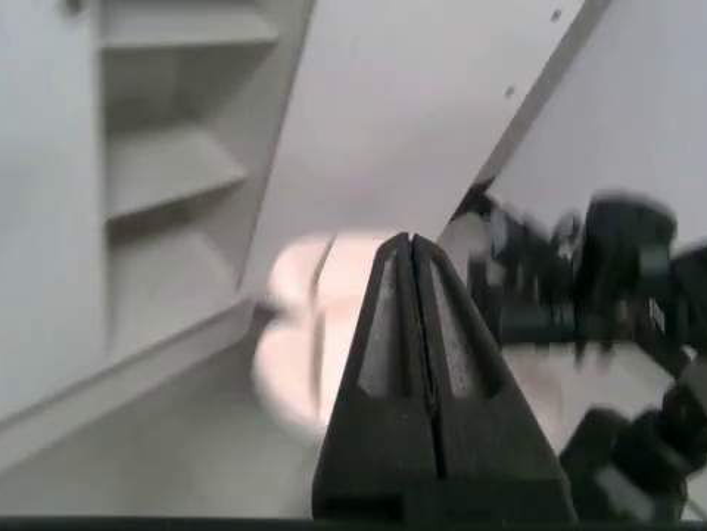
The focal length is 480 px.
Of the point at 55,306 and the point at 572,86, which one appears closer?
the point at 55,306

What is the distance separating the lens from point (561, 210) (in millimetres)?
1296

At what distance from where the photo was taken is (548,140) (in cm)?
126.5

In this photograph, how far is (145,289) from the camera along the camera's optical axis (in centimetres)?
56.4

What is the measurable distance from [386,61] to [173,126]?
0.801 feet

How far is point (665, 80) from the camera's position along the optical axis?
105.0 centimetres

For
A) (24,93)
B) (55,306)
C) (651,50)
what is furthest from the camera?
(651,50)

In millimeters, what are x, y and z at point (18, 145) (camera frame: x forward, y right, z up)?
(316, -217, 78)

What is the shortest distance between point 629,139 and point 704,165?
17.2 cm

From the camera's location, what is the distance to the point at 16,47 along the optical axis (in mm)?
283

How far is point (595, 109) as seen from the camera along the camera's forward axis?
45.91 inches

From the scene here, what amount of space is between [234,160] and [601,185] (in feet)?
3.367

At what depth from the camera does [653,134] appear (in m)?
1.098

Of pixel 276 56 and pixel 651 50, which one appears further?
pixel 651 50

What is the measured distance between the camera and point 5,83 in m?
0.289

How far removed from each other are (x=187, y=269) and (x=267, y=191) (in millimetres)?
159

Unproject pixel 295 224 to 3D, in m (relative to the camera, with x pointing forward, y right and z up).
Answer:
(0.563, -0.068, 0.047)

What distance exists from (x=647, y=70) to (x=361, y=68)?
0.947m

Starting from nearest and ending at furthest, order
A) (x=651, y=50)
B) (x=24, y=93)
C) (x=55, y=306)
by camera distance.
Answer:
1. (x=24, y=93)
2. (x=55, y=306)
3. (x=651, y=50)

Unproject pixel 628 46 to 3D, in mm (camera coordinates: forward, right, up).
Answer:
(1079, 632, 504)

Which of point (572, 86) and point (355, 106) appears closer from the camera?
point (355, 106)

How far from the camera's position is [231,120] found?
512 mm

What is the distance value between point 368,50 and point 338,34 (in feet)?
0.102
